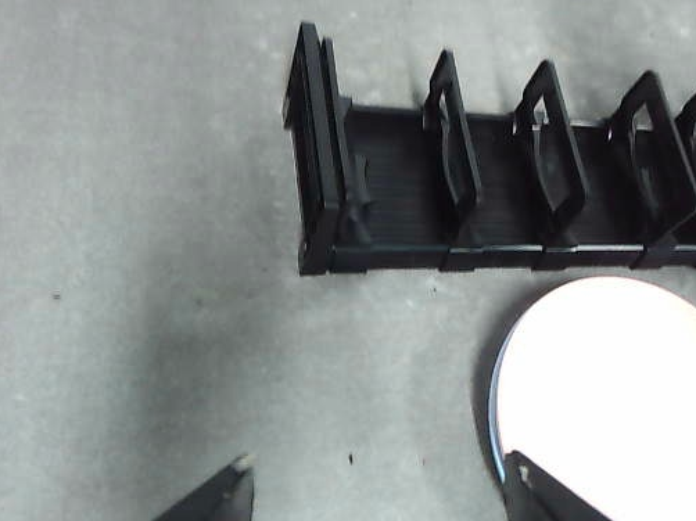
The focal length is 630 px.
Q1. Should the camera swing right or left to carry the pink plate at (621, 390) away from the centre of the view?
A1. left

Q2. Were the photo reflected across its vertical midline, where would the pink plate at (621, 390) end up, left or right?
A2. left

